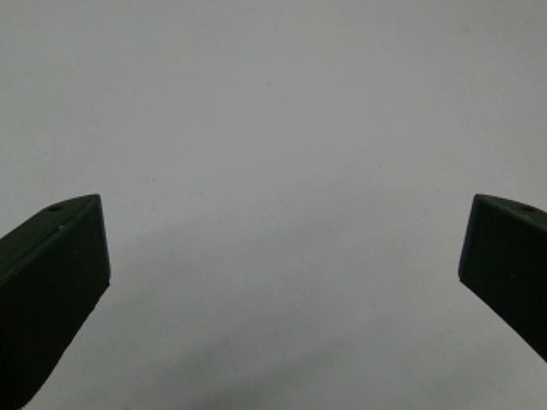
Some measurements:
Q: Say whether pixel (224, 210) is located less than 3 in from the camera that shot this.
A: no
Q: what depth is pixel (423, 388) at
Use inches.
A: 4.8 in
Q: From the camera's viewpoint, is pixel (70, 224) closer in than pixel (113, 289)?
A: yes
